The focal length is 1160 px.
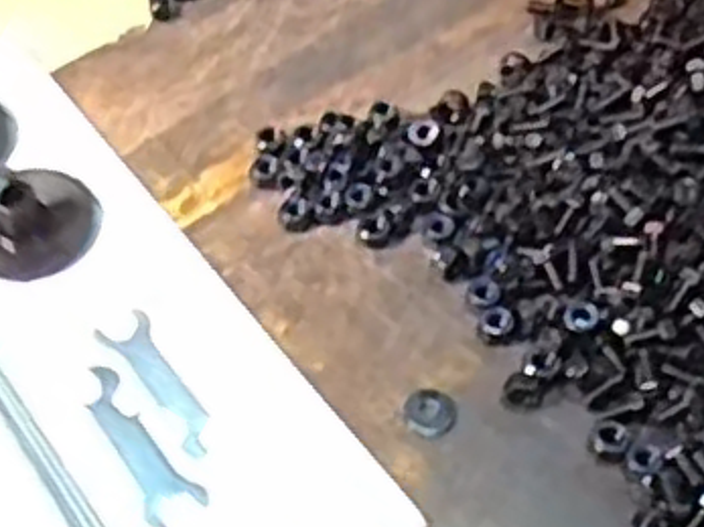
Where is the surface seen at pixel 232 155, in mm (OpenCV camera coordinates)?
(-63, -57, 603)

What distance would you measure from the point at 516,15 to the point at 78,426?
0.35 metres

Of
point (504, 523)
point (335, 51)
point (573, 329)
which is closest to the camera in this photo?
point (504, 523)

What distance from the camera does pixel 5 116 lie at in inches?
23.98

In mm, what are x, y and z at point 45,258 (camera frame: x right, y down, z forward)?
(-150, -3, 556)

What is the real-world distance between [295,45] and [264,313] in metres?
0.19

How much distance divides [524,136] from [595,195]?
59mm

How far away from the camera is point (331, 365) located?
53.0 cm

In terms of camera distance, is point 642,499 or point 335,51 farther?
point 335,51

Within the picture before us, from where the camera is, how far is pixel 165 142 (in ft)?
2.00

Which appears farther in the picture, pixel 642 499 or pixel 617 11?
pixel 617 11

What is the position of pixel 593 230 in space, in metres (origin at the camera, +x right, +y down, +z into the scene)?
(0.109, -0.015, 0.543)

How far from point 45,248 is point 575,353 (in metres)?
0.26

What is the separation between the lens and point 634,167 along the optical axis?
1.791ft

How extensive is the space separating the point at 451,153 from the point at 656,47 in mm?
122

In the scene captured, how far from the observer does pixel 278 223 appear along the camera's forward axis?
22.66 inches

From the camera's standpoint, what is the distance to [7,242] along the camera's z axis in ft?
1.84

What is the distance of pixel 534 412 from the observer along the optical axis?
51.6 centimetres

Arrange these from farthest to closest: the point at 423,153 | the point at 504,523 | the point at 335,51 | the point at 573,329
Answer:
the point at 335,51, the point at 423,153, the point at 573,329, the point at 504,523

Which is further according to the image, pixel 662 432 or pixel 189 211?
pixel 189 211

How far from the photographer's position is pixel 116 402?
1.661 ft

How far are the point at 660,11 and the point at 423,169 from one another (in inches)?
6.82

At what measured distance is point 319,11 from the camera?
678 millimetres
